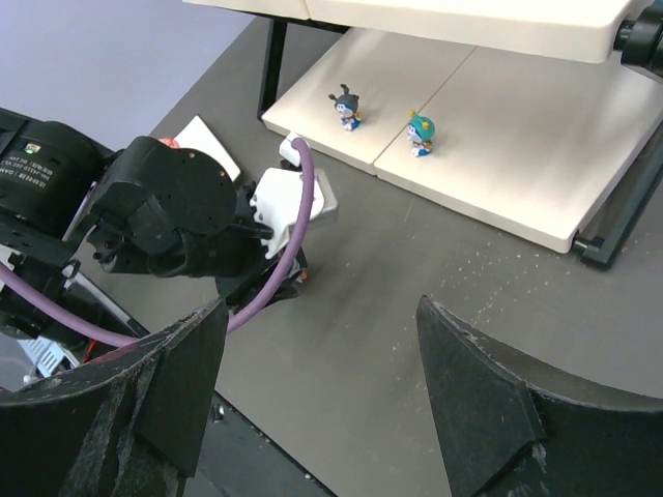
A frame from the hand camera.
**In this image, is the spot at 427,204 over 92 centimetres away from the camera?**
No

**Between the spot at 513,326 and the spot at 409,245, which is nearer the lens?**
The spot at 513,326

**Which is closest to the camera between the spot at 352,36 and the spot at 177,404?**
The spot at 177,404

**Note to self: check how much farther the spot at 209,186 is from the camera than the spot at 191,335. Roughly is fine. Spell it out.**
Fourteen centimetres

